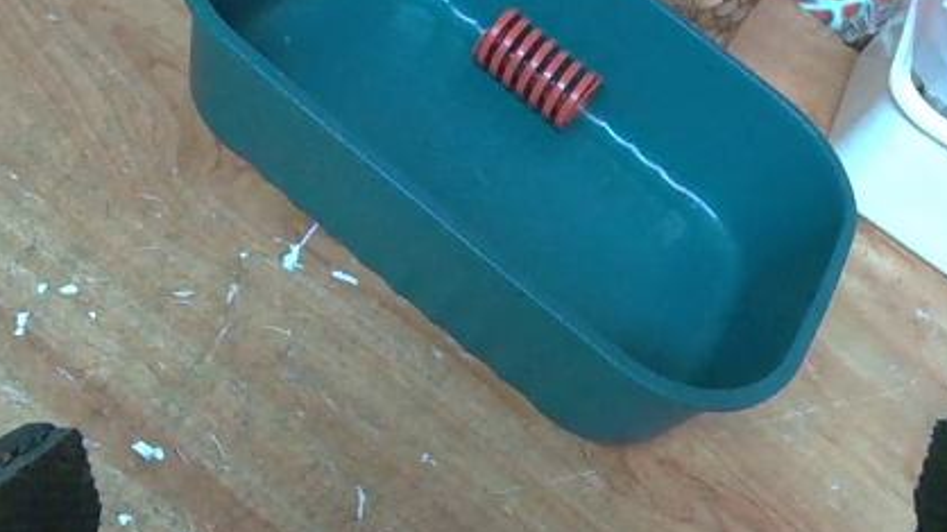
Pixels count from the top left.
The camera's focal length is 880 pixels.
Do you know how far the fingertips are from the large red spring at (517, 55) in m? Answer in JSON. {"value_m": 0.29}
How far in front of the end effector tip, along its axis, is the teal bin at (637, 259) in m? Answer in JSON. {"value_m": 0.23}
